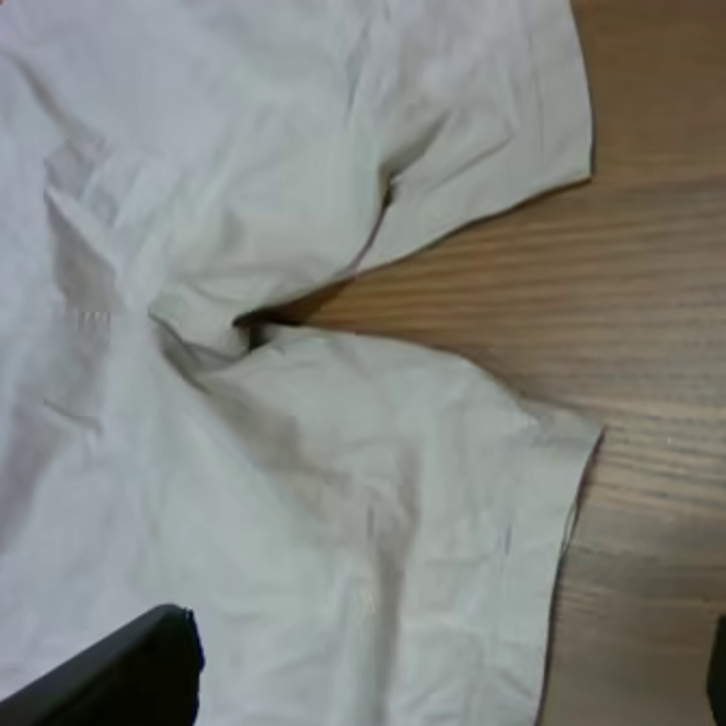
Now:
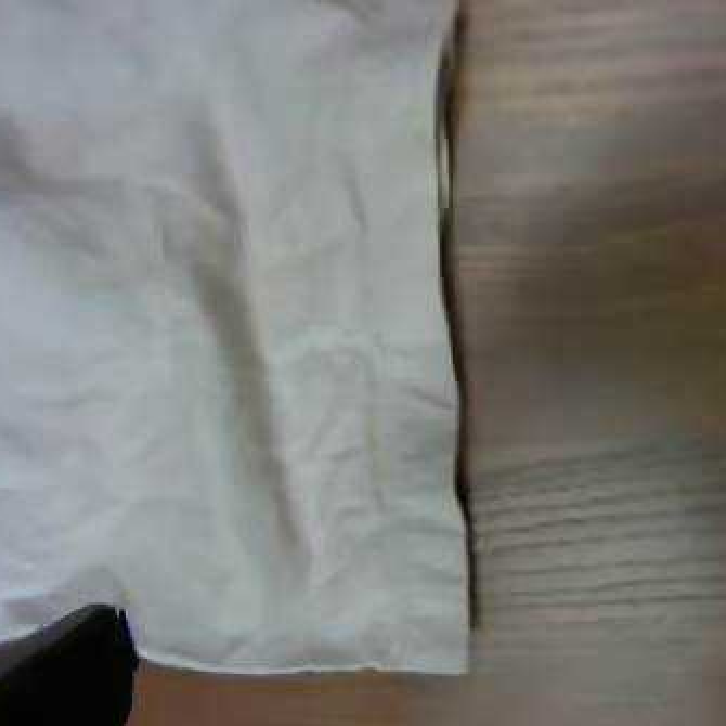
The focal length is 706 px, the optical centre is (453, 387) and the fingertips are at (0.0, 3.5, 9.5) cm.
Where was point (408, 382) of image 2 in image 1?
[506, 670]
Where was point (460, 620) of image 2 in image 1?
out of view
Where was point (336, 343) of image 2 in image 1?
[460, 627]
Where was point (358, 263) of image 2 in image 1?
[495, 575]
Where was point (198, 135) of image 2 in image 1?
[408, 463]
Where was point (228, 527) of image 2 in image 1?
out of view
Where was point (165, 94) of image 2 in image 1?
[397, 433]
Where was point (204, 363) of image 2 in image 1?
[362, 616]
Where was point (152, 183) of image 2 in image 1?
[370, 483]
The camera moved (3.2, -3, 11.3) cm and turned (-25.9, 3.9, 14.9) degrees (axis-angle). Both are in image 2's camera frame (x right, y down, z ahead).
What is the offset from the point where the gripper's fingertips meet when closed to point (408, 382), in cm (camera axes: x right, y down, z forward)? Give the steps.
In image 1: (506, 670)
Lens distortion: small
Corrected for the turn = (506, 670) rotated by (25.9, -3.9, -14.9) degrees = (482, 325)
Shift in x = 482 − 408 = 74 px
Pixels from centre = 482 − 453 = 29 px
Depth = (focal length × move right − pixels from centre × move ahead) / shift = (706 × 3.2 − 29 × 11.3) / 74 = (2259.2 − 327.7) / 74 = 1931.5 / 74 = 26.1 cm
Right of the camera = (x − centre x) × depth / focal length = (408 − 453) × 26.1 / 706 = -1.7 cm
Down from the camera = (y − centre y) × depth / focal length = (382 − 387) × 26.1 / 706 = -0.2 cm
Offset = (right, down, depth) − fingertips = (-1.7, -0.2, 26.1) − (0.0, 3.5, 9.5) = (-1.7, -3.7, 16.6) cm
Would closing now pinch that exact spot? no
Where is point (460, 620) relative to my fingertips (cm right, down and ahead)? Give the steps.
In image 1: out of view, so can't triangulate
Depth ≈ 29.5 cm
Right of the camera = (x − centre x) × depth / focal length = (460 − 453) × 29.5 / 706 = 0.3 cm
Down from the camera = (y − centre y) × depth / focal length = (620 − 387) × 29.5 / 706 = 9.7 cm
Offset = (right, down, depth) − fingertips = (0.3, 9.7, 29.5) − (0.0, 3.5, 9.5) = (0.3, 6.2, 20.0) cm
Would closing now pinch that exact spot? no
